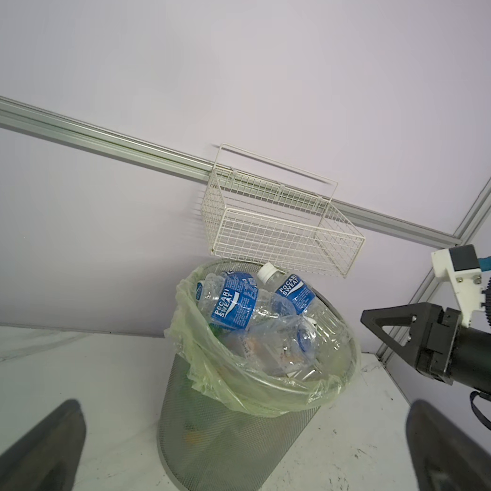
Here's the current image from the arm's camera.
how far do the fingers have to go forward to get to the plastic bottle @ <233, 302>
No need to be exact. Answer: about 0.27 meters
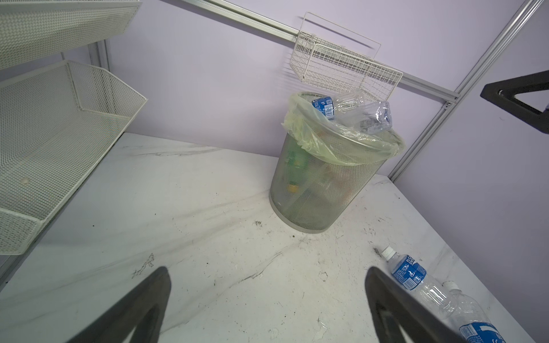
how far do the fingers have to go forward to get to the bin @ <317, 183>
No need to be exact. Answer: about 0.31 meters
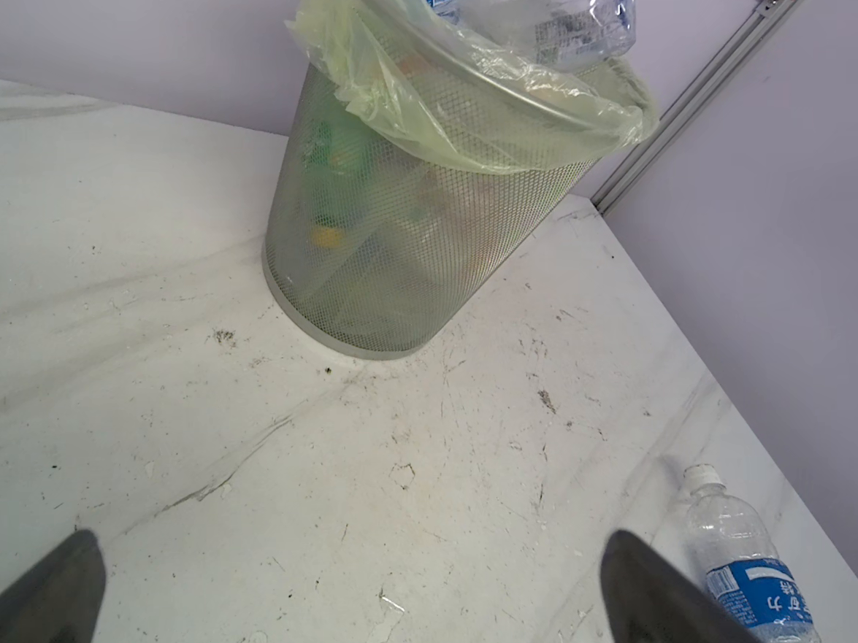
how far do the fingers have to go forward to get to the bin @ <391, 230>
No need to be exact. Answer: about 0.29 meters
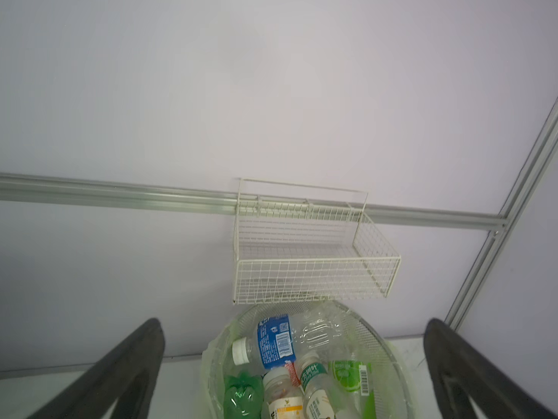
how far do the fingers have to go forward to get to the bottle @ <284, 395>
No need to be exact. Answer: about 0.13 meters
